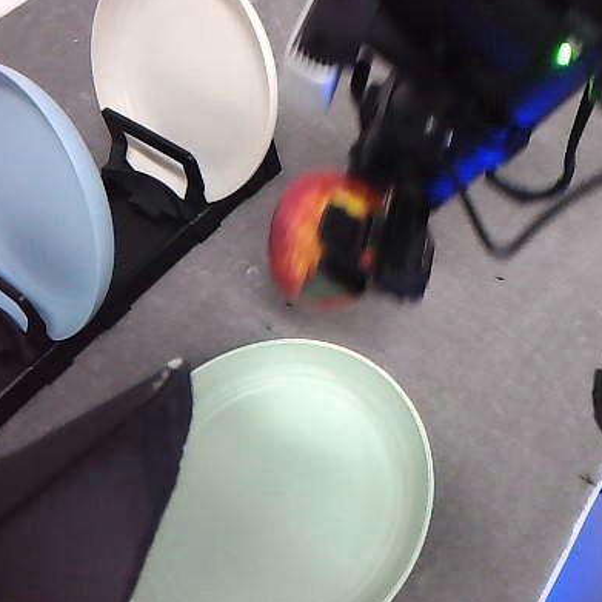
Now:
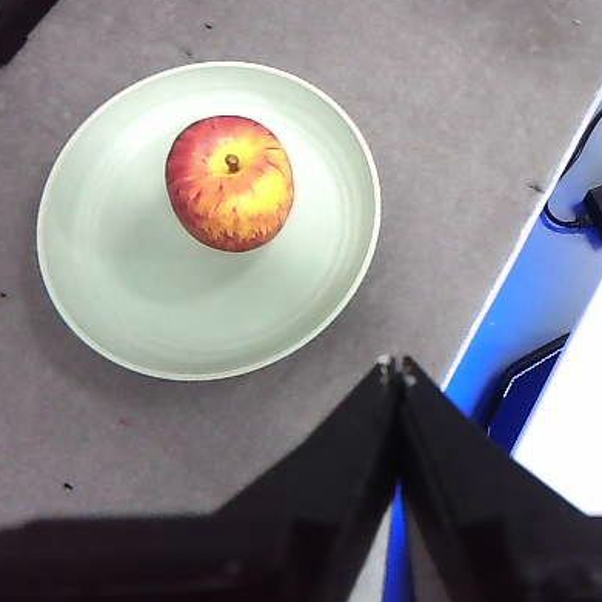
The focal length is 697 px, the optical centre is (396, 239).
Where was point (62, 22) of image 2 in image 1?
[162, 294]
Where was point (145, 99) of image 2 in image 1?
[225, 370]
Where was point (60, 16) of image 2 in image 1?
[162, 289]
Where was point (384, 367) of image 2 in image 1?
on the gripper
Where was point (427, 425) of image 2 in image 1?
on the gripper
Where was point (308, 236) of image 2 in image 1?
[361, 515]
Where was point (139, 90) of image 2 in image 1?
[221, 361]
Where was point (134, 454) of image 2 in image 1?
out of view
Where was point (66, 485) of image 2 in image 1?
out of view
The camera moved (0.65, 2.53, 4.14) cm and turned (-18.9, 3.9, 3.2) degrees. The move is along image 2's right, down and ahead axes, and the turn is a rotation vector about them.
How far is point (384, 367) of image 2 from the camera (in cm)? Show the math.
Same point in image 1: it moves with the camera, so can't triangulate
Depth ≈ 12.7 cm
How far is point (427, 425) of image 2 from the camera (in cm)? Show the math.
Same point in image 1: it moves with the camera, so can't triangulate
Depth ≈ 10.1 cm
